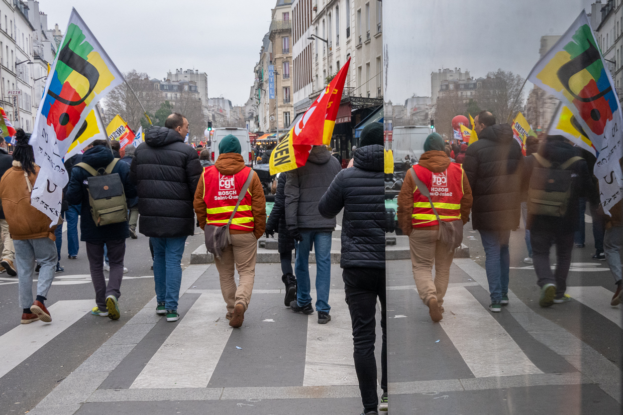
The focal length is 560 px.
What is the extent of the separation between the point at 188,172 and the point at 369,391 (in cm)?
316

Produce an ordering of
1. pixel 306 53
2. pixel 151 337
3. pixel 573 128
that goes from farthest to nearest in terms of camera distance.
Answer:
pixel 306 53 > pixel 151 337 > pixel 573 128

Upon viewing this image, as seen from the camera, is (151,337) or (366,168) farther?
(151,337)

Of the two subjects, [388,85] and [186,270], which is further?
[186,270]

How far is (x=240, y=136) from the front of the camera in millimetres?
27719

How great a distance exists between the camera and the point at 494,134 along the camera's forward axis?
998mm

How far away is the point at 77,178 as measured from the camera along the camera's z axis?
5652 mm

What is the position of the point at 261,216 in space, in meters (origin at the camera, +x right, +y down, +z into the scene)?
(-0.47, 0.08, 5.29)

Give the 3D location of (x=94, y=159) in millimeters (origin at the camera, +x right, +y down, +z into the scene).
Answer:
(-2166, -481, 5617)

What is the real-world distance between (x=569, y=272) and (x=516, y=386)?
0.85 ft

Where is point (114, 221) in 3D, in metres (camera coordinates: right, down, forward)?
(-1.93, 0.13, 5.52)

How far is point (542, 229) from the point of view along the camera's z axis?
87 cm

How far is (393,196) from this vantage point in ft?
5.30

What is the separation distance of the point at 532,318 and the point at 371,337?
88.1 inches

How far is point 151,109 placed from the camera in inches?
2992

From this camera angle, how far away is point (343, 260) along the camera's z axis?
325 cm

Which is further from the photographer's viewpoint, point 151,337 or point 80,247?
point 80,247

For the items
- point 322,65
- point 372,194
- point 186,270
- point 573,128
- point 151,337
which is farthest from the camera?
point 322,65

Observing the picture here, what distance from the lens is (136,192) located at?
589 centimetres

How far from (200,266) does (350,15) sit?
26.8 metres

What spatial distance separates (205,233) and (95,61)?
7.27 feet

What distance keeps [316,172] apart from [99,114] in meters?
2.36

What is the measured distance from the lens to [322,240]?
541 centimetres
